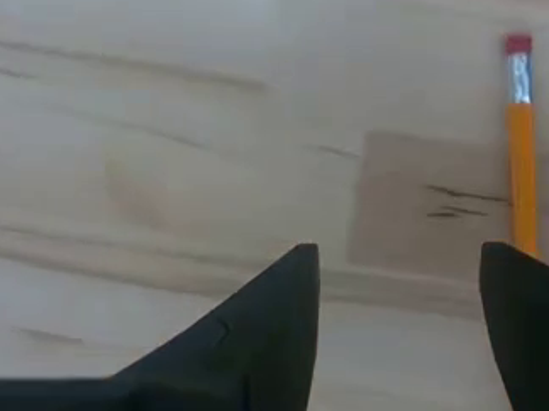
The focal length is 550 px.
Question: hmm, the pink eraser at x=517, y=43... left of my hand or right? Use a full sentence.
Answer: With respect to the fingers, the pink eraser at x=517, y=43 is located on the right.

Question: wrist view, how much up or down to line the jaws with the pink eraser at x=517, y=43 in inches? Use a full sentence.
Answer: In the tool frame, the pink eraser at x=517, y=43's up/down displacement from the approach line is 1.3 in up.

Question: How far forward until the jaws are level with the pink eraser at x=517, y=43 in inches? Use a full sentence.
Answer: The forward offset of the pink eraser at x=517, y=43 from the gripper's fingertips along the gripper's pointing direction is 2.6 in.

